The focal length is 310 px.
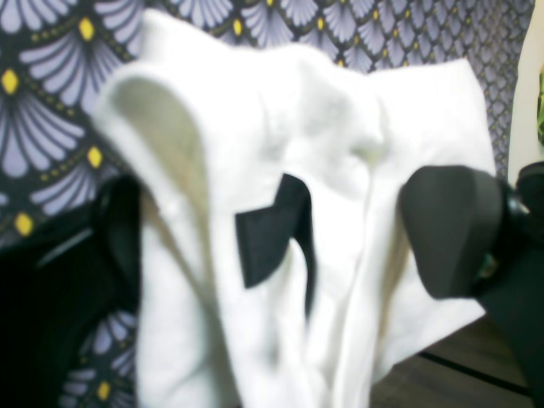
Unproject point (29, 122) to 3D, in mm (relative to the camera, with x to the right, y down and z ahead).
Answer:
(-65, -22, 88)

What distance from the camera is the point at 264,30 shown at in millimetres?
140

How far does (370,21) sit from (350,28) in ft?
0.076

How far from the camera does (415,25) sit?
0.227m

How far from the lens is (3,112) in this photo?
0.084 meters

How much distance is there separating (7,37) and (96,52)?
0.020 m

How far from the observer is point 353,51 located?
183 millimetres

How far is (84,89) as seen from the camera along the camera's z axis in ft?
0.312

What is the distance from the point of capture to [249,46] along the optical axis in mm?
137

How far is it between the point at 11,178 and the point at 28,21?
4.2 centimetres

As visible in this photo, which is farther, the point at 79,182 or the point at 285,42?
the point at 285,42

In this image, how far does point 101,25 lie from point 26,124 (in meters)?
0.037

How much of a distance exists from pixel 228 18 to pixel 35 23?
68 mm

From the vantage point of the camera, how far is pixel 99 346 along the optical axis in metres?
0.104

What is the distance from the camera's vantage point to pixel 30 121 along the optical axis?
0.288 ft

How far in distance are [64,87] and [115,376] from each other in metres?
0.094

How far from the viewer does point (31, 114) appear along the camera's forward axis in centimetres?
8.8

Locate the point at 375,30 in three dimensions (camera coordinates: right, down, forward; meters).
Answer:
(0.068, -0.113, 0.196)

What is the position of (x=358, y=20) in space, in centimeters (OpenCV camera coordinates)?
(5.3, -11.1, 18.4)
